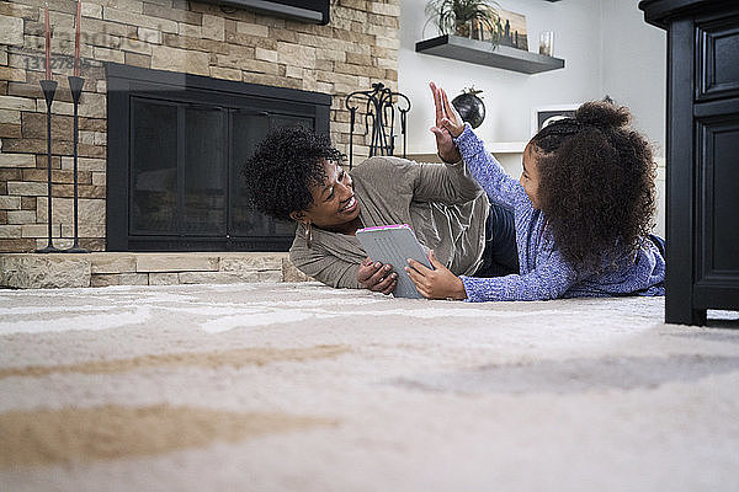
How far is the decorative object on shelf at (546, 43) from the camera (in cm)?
457.4
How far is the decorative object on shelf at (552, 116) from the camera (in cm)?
445.3
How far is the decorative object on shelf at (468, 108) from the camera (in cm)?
415.2
